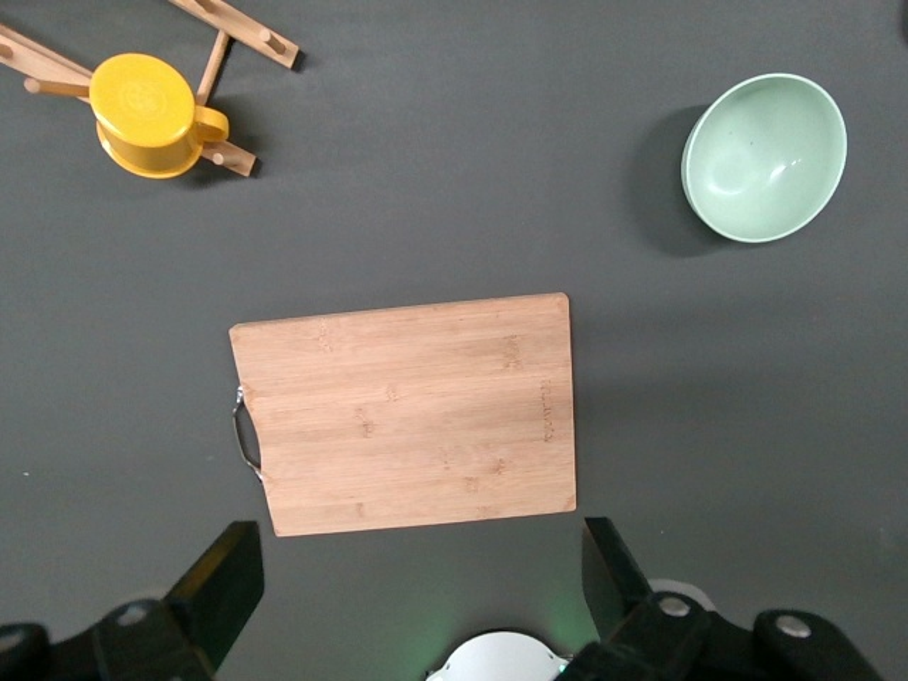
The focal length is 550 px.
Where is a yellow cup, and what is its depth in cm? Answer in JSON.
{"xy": [144, 114], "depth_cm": 38.8}
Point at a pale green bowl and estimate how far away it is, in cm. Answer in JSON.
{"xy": [766, 158], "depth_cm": 49.2}
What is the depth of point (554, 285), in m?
0.536
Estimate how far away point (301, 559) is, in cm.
61.8
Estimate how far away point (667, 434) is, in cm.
58.2
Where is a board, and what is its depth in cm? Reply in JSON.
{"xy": [406, 414], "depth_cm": 55.9}
